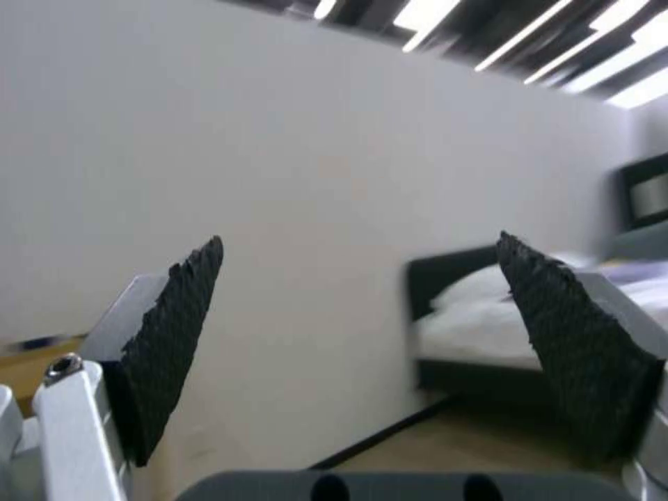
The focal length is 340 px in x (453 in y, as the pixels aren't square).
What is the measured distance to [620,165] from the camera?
4.170 meters

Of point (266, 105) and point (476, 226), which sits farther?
point (476, 226)

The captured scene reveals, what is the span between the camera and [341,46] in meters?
2.330

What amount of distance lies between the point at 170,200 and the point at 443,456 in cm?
178.2

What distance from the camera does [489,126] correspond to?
3.127 meters

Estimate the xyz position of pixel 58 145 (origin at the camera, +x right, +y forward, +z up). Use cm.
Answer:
(-122.0, 149.5, 35.1)

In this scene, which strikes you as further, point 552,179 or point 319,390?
point 552,179

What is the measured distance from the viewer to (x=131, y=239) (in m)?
1.612

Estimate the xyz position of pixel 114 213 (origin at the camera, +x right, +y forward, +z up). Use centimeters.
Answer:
(-103.2, 158.6, 12.9)

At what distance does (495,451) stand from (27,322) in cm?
224.8

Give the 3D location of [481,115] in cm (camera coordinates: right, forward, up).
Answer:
(134.3, 309.1, 92.8)

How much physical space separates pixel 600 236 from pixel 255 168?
13.708 ft

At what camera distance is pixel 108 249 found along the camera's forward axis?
156.4 cm

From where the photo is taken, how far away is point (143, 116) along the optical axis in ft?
5.492

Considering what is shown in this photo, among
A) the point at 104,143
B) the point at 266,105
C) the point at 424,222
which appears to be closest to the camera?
the point at 104,143

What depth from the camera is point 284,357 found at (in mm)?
1942

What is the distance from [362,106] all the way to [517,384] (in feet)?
5.278

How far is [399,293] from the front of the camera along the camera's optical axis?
240.1 centimetres

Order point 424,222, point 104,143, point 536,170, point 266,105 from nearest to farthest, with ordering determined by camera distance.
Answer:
point 104,143
point 266,105
point 424,222
point 536,170

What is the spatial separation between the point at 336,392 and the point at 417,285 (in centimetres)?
82.2

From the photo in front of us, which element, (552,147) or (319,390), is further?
(552,147)

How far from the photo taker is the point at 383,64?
252.4cm

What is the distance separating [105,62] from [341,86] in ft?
4.399
